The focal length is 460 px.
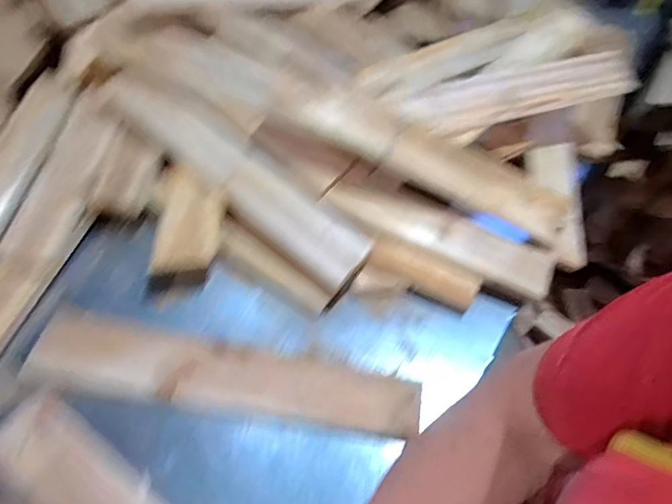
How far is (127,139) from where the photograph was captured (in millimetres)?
738

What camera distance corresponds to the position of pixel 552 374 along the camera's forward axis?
27.2 cm

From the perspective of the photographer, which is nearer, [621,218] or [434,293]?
[434,293]

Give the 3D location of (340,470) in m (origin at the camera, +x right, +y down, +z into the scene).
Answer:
(0.005, 0.260, 0.549)

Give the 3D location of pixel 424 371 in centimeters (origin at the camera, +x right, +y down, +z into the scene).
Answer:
(12.4, 16.7, 64.4)

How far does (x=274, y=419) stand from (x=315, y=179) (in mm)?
350

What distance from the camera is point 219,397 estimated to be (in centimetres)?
57.3

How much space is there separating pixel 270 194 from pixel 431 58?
0.451 meters

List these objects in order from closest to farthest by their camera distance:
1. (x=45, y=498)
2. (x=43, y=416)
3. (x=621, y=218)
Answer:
(x=45, y=498), (x=43, y=416), (x=621, y=218)

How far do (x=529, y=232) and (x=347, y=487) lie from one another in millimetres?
475

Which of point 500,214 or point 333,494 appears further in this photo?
point 500,214

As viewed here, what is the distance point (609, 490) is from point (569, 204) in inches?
25.06

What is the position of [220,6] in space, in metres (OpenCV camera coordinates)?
(-0.202, -0.431, 0.810)

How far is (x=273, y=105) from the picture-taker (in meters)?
0.744

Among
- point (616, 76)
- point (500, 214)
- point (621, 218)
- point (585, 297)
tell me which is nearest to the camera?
point (500, 214)

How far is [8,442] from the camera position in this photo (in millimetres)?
536

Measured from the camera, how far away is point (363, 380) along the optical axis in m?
0.596

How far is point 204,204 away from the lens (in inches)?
27.01

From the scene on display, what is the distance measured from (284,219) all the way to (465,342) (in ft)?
1.042

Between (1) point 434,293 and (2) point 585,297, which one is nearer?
(1) point 434,293

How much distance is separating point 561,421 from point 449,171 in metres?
0.504

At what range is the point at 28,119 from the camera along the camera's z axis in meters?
0.776

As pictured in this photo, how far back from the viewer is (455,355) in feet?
2.150
